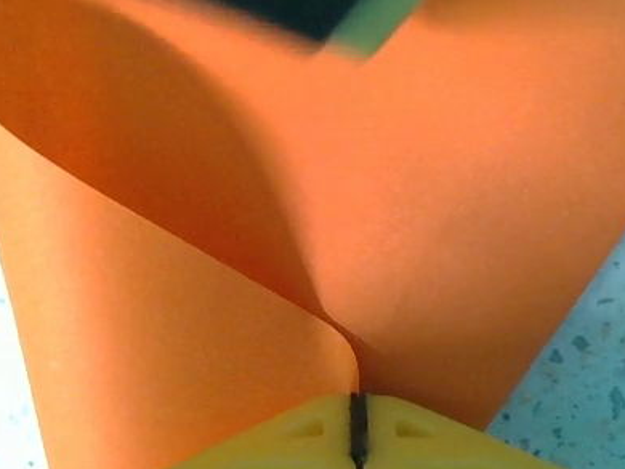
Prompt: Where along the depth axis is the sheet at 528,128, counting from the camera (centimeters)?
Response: 8.6 cm, roughly.

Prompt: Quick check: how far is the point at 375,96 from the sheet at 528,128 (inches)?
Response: Looks like 0.9 in.

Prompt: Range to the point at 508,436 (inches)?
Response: Maybe 3.6 in.

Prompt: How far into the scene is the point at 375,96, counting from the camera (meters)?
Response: 0.090 m from the camera.

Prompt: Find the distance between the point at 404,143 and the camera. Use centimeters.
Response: Somewhere near 9.0 cm.

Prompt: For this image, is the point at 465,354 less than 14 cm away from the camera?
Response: Yep.

